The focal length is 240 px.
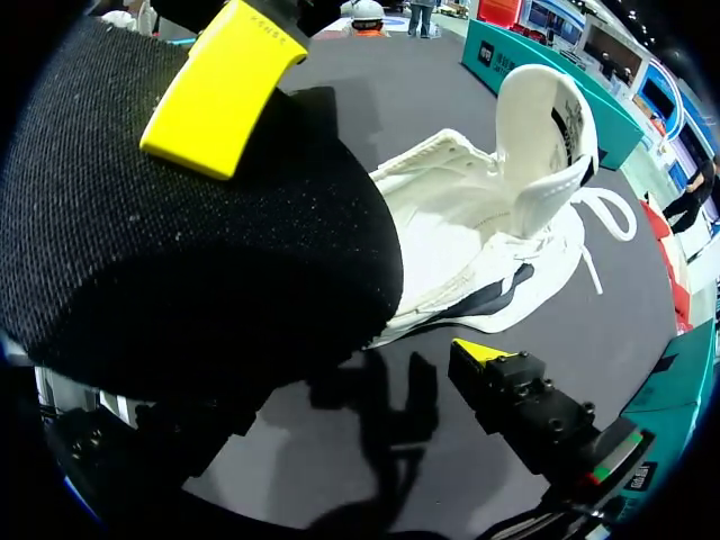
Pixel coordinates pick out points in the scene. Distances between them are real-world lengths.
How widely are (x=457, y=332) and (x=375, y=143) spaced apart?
0.741ft

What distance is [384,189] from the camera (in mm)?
124

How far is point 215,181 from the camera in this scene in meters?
0.038

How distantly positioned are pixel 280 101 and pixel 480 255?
0.089 metres

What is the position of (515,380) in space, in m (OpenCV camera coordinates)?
(0.051, 0.041, 0.060)

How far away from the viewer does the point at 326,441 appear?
5.58 inches

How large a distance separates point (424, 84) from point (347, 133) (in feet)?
0.707

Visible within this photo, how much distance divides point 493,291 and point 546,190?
0.252 ft

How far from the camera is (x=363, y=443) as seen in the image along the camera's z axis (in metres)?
0.141

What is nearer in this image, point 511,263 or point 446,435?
point 511,263

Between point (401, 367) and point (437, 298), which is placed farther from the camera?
point (401, 367)

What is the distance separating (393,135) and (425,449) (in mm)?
331

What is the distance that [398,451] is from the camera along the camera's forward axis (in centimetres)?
13.7

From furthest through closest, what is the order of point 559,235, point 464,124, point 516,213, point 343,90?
1. point 343,90
2. point 464,124
3. point 559,235
4. point 516,213

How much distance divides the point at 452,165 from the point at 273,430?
22.3 cm

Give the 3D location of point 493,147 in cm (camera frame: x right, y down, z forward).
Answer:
(17.4, -15.0, 26.5)

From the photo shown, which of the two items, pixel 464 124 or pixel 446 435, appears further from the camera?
pixel 464 124

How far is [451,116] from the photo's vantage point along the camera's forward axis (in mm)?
294

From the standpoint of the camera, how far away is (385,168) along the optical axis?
0.118m

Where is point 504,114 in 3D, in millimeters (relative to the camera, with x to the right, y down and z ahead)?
(63, -65, 79)

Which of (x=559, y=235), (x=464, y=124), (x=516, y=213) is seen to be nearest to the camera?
(x=516, y=213)

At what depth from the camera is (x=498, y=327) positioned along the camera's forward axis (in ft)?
0.542

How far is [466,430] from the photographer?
0.460 feet
